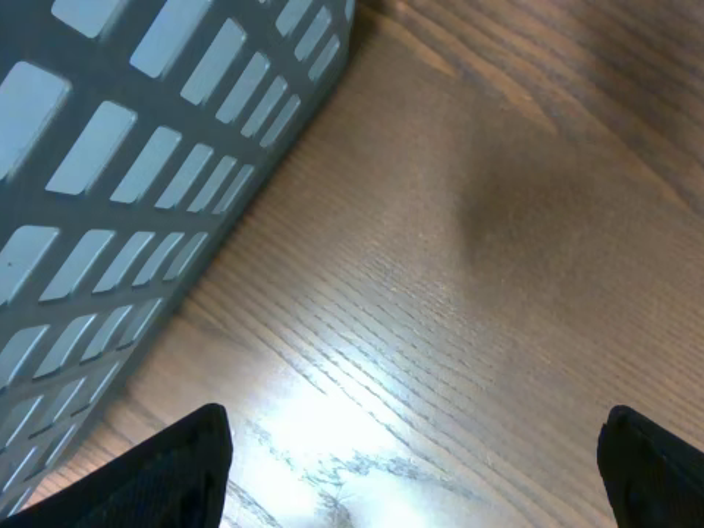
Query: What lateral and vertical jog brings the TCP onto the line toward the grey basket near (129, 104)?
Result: Left by 7.0 centimeters and up by 5.6 centimeters
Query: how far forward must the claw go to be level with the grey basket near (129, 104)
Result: 5.4 centimeters
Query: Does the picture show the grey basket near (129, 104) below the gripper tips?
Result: No
